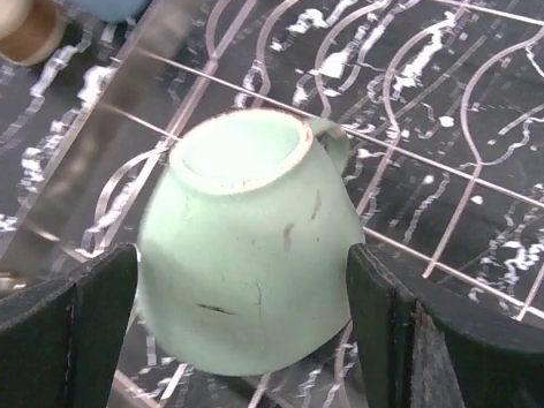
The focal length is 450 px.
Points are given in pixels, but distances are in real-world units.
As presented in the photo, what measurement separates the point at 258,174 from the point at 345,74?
0.591ft

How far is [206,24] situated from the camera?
0.334 meters

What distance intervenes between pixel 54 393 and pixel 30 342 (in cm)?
1.6

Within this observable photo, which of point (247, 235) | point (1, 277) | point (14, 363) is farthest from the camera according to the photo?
point (1, 277)

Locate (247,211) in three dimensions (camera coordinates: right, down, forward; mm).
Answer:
(-7, 2, 128)

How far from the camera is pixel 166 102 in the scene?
324mm

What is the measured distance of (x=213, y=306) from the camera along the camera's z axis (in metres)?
0.136

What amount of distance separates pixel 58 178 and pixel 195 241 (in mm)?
149

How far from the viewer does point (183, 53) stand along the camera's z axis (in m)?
0.333

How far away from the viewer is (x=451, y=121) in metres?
0.255

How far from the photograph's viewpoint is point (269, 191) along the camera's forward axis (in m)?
0.127

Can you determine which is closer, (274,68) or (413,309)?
(413,309)

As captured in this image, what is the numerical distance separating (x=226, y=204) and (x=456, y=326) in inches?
2.77

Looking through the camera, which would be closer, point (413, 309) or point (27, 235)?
point (413, 309)

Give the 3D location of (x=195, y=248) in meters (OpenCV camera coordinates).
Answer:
(-0.023, 0.013, 0.133)

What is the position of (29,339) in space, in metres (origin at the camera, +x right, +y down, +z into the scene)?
(-0.043, 0.024, 0.079)

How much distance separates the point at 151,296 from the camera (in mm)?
145

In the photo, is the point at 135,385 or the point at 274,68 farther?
the point at 274,68

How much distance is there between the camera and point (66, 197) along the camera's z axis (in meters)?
0.254

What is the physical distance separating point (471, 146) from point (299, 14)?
149 mm

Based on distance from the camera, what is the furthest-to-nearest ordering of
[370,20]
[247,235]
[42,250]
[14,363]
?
1. [370,20]
2. [42,250]
3. [247,235]
4. [14,363]

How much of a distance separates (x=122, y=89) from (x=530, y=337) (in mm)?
240

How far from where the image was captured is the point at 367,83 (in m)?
0.278
